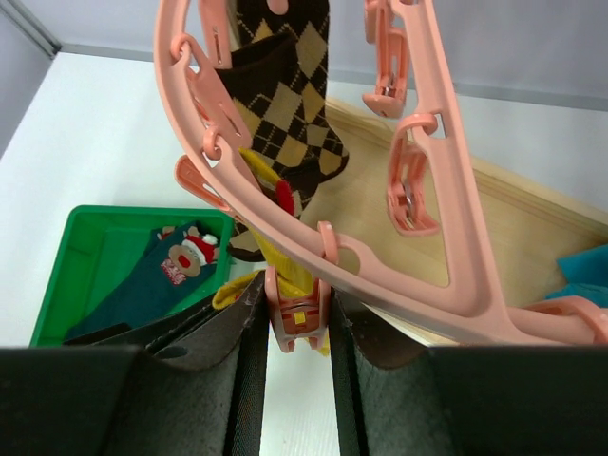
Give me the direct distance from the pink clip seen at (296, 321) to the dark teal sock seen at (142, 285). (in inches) 18.0
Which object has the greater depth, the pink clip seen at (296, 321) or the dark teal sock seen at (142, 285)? dark teal sock
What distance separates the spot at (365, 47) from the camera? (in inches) 23.1
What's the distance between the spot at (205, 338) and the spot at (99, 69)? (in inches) 31.1
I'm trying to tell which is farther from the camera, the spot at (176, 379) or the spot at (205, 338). spot at (205, 338)
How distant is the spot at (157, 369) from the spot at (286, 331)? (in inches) 3.9
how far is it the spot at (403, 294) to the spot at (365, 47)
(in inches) 22.6
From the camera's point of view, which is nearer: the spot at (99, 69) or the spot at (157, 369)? spot at (157, 369)
